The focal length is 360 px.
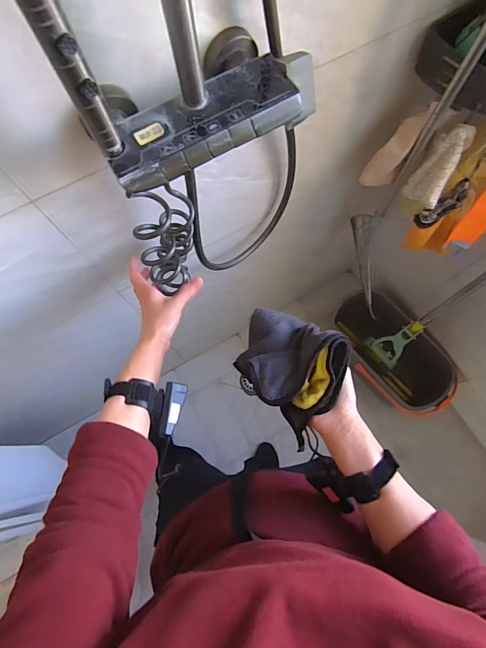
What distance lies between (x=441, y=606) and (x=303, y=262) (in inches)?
40.18

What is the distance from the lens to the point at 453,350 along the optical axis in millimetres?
1162

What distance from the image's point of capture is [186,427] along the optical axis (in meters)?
1.36

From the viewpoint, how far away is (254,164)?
58.4 cm

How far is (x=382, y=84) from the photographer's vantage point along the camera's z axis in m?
0.57

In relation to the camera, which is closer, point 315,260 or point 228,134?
point 228,134

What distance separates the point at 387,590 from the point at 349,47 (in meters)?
0.60

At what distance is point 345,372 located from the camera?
1.487 feet

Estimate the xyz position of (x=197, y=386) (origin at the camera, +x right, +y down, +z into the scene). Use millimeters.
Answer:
(-175, 239, 1386)

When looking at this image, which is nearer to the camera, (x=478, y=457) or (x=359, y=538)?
(x=359, y=538)

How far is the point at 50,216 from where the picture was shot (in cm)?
46.3

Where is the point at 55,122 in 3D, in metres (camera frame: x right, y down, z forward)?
(-0.190, -0.205, 0.355)

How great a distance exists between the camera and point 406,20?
1.574ft

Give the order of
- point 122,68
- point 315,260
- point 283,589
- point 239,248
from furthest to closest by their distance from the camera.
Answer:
1. point 315,260
2. point 239,248
3. point 122,68
4. point 283,589

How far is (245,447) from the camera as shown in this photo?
1.31 meters

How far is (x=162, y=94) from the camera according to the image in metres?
0.39

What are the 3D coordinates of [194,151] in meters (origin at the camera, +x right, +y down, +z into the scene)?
(-0.049, -0.173, 0.353)

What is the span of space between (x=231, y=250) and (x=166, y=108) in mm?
439

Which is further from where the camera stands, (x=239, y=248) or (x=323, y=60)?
(x=239, y=248)

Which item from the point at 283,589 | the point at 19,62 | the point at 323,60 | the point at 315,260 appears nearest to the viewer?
the point at 283,589

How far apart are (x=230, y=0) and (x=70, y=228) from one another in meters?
0.33

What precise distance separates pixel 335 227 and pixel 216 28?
0.68 metres

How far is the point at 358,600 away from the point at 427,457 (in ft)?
4.32
